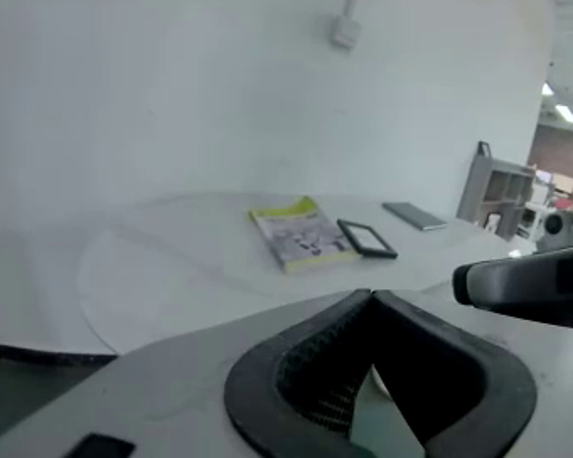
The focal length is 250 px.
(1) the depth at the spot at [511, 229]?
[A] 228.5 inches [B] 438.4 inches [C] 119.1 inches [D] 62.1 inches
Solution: D
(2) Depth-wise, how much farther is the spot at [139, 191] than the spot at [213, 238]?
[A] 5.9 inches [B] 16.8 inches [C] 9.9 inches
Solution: A
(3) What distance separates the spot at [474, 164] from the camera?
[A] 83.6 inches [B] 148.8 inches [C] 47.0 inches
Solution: C
